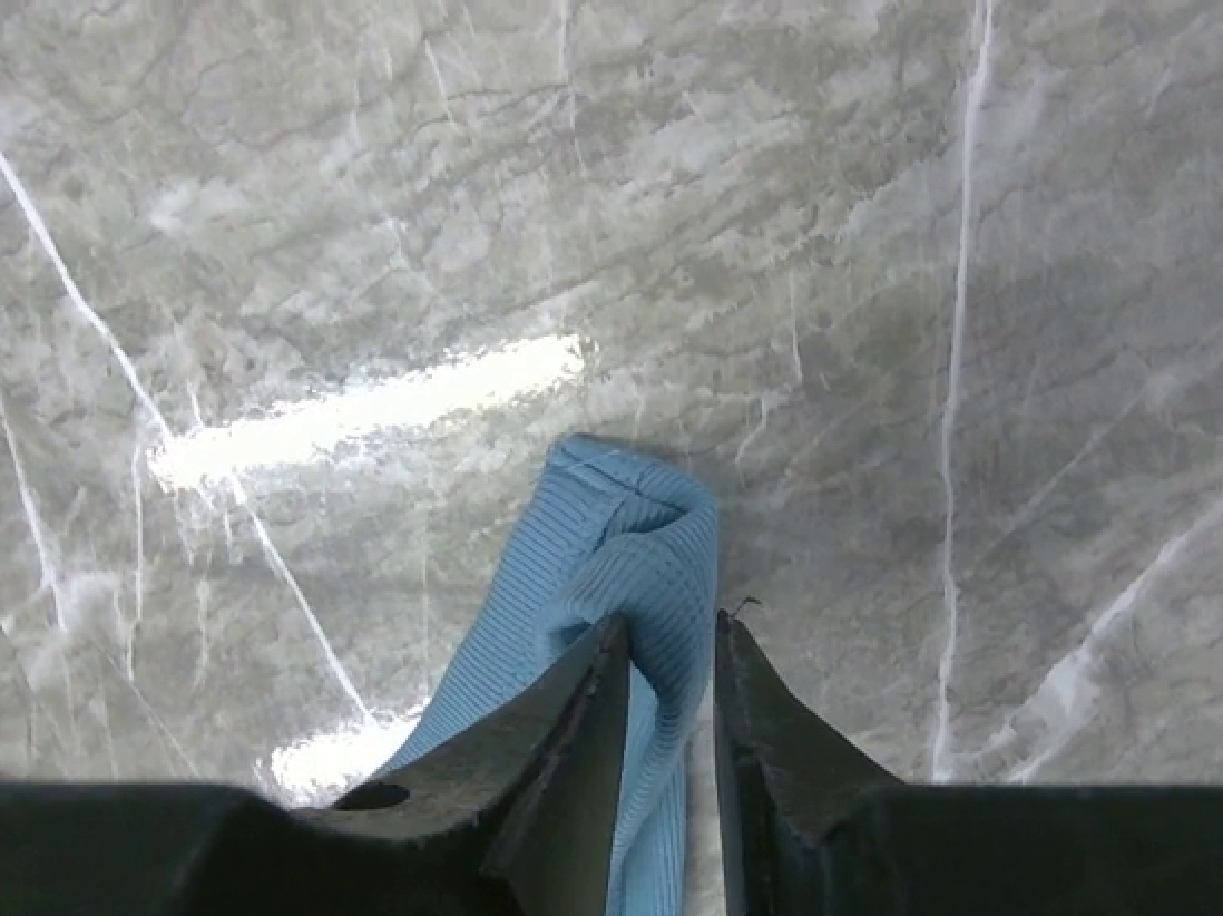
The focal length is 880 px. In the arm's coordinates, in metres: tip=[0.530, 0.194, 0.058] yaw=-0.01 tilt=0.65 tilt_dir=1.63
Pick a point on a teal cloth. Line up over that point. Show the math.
Teal cloth: pixel (615, 536)
Going straight down, the gripper lands at: (675, 614)
Error right in the picture ≈ -0.013 m
Error up in the picture ≈ 0.011 m
Picture right, in the arm's axes = (cos(yaw), sin(yaw)) = (cos(-0.01), sin(-0.01)) = (1.000, -0.010)
Picture up, in the arm's axes = (-sin(yaw), cos(yaw)) = (0.010, 1.000)
Move = error right · picture right + error up · picture up = -0.013 · (1.000, -0.010) + 0.011 · (0.010, 1.000) = (-0.013, 0.011) m
Goal = tip + move = (0.530, 0.194) + (-0.013, 0.011) = (0.517, 0.205) m
Distance to move = √((-0.013)² + 0.011²) = 0.017 m
Lined up before moving (within 0.02 m)? 0.017 < 0.02, so yes
